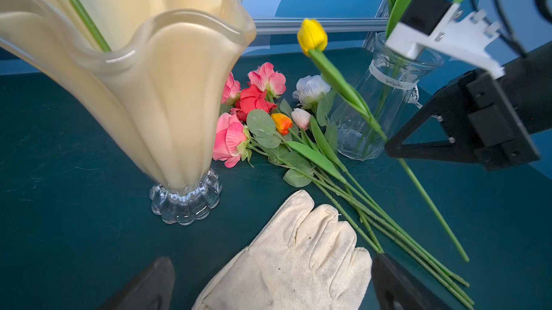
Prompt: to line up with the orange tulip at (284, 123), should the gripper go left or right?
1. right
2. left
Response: 1.

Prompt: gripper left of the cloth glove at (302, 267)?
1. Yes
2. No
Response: 1.

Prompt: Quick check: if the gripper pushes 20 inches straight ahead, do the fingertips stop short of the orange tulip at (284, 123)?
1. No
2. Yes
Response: 1.

